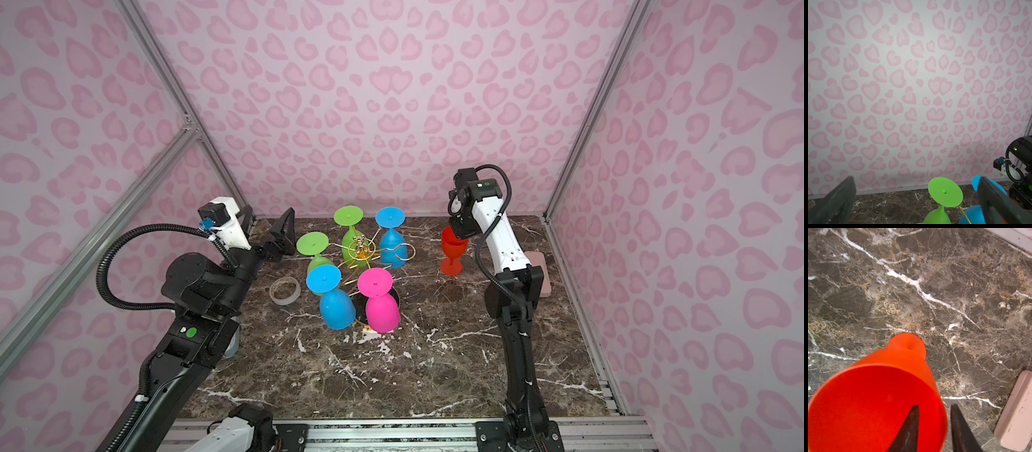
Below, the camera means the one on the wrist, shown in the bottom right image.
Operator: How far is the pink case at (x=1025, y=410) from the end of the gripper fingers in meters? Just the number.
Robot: 0.265
